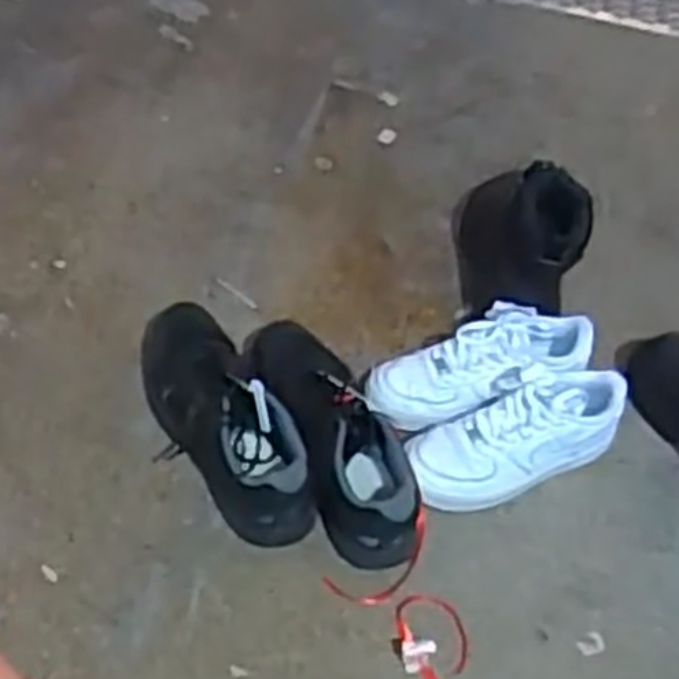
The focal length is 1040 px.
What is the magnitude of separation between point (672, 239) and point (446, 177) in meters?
0.322

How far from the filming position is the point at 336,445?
106.9 centimetres

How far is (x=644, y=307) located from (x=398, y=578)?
0.491 metres

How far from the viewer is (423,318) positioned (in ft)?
4.321

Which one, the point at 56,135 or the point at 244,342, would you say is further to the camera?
the point at 56,135

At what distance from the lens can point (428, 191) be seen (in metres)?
1.475

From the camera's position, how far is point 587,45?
175.6 centimetres

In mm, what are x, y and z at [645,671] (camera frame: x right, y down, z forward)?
(303, 331, 1070)

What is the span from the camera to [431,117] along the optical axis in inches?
62.12

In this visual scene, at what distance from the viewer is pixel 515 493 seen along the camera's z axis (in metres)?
1.145

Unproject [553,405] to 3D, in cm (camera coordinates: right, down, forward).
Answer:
(22.5, 6.9, 112.3)

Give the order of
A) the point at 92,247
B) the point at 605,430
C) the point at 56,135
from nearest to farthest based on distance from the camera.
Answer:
the point at 605,430 → the point at 92,247 → the point at 56,135

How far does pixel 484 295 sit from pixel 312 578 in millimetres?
404

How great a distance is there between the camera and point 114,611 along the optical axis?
102.6 cm

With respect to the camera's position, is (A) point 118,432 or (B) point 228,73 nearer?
(A) point 118,432

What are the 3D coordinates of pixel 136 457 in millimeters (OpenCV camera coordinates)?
(-222, 128, 1124)

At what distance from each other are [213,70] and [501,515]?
0.830 metres

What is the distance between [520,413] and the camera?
3.708 ft

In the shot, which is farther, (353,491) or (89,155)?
(89,155)

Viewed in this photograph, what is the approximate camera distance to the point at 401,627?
1.050 metres

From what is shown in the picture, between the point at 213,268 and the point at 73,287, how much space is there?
176mm

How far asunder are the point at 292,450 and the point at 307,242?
37.4 centimetres

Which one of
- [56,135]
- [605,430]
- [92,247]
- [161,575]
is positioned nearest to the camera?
[161,575]
